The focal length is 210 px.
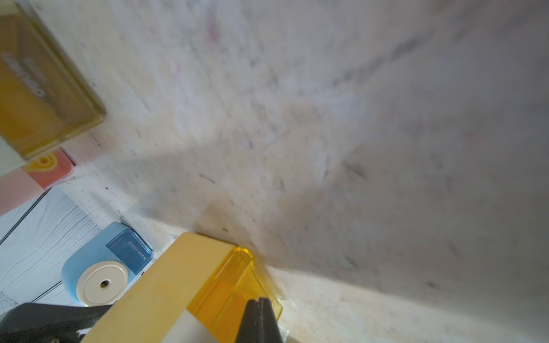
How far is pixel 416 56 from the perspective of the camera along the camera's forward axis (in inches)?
1.29

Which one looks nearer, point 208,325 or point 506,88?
point 506,88

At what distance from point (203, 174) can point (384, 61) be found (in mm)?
69

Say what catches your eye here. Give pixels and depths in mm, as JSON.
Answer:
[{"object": "translucent yellow tray", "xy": [232, 281], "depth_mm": 96}]

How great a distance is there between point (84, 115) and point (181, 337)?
94mm

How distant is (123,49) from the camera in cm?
6.3

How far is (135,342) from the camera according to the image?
0.079 metres

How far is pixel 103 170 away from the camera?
16.5 centimetres

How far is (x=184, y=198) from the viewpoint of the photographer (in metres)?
0.107

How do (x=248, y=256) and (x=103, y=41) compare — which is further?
(x=248, y=256)

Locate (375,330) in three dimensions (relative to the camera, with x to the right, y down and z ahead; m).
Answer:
(0.039, 0.058, 0.084)

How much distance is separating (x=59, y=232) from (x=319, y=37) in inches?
31.56

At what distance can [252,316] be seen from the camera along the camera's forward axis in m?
0.074

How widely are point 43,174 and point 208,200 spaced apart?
20.5 cm

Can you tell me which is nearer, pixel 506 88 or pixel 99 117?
pixel 506 88

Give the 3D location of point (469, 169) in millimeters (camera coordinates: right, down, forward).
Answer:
(32, 0, 37)

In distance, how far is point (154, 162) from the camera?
98 mm

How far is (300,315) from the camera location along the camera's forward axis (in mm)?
121
